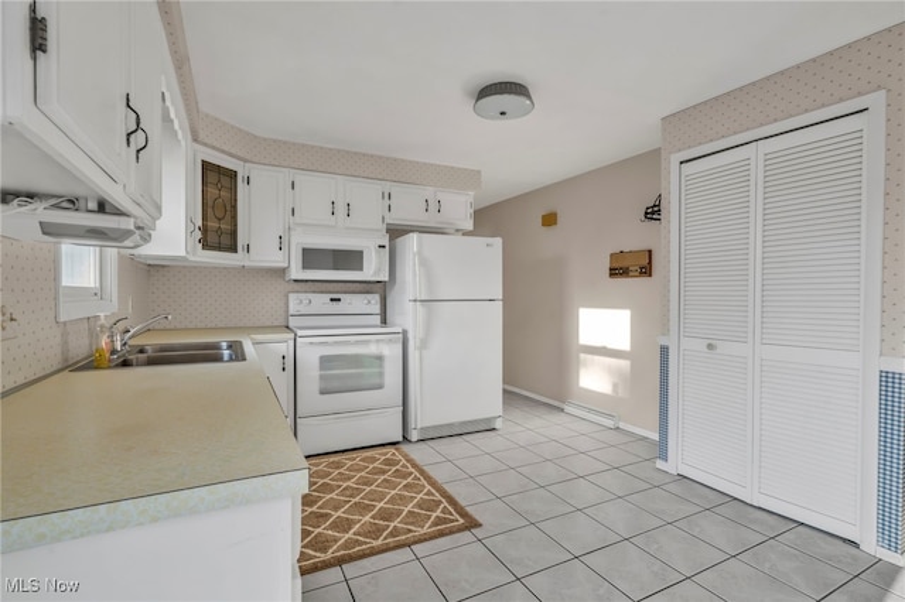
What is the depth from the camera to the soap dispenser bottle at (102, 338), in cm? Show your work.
Edges: (104, 314), (101, 368)
Real size across the line of sight ≈ 23.7 cm
Apparent size = sqrt((104 - 101)^2 + (368 - 314)^2) = 54 px
Focal length ≈ 450 px
Distance = focal length * real size / apparent size = 450 * 23.7 / 54 = 197.5 cm
